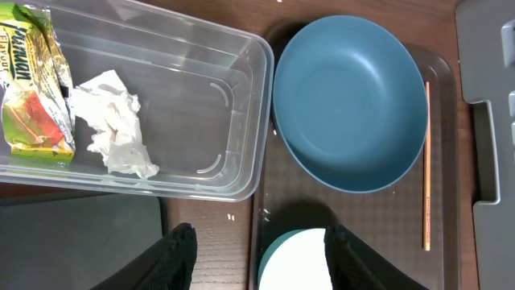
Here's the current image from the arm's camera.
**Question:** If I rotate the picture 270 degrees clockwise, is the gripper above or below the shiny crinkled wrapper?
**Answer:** above

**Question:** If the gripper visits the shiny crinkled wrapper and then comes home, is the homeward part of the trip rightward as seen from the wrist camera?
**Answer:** yes

